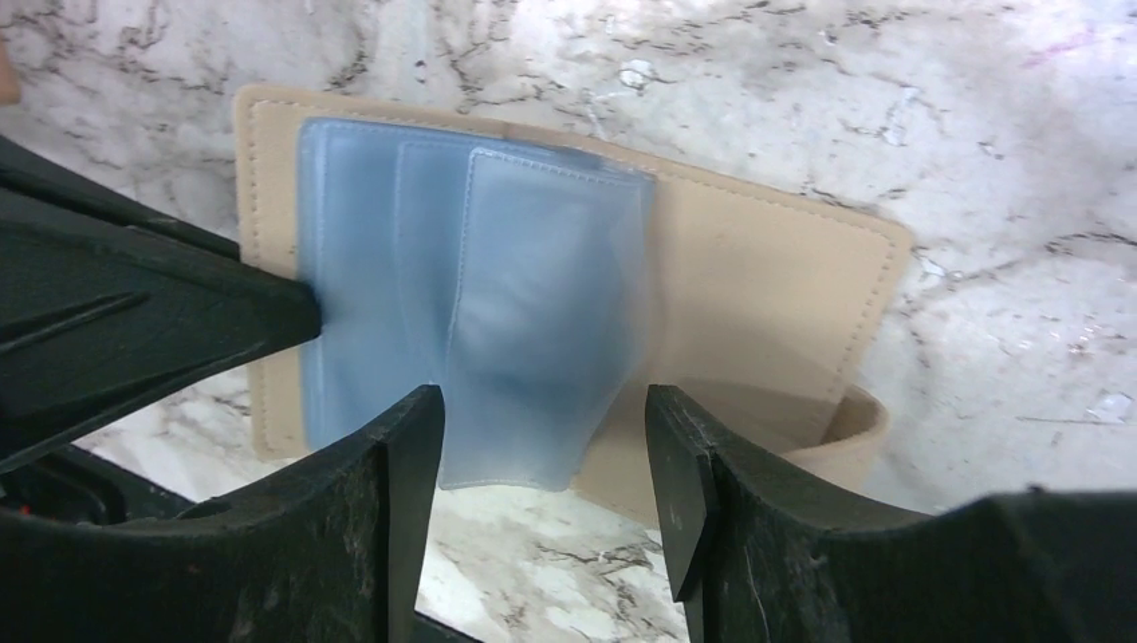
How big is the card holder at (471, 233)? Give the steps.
Physical size ≈ 7.9 cm
Opposite edges: (319, 298), (634, 316)
Size in pixels = sqrt((634 - 319)^2 + (316 - 298)^2) = 316 px
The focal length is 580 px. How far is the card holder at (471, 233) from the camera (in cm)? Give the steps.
Distance from the camera = focal length * physical size / size in pixels = 580 * 7.9 / 316 = 14.5 cm
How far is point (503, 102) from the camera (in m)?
0.153
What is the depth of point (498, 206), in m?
0.135
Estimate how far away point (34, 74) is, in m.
0.215
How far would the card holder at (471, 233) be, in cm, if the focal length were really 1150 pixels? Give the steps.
Distance from the camera = focal length * physical size / size in pixels = 1150 * 7.9 / 316 = 28.8 cm
